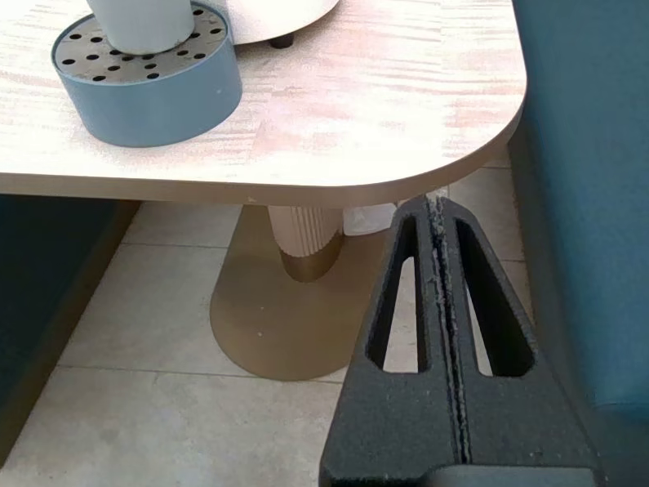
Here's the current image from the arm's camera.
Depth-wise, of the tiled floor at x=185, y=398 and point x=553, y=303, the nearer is point x=553, y=303.
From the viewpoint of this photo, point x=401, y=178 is 34.0 cm away.
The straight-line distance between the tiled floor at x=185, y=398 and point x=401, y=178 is 86.9 cm.
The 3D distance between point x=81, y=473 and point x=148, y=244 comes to 53.6 cm.
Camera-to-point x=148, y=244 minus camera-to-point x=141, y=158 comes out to 96.6 cm.
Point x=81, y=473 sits 99.7 cm from the camera.
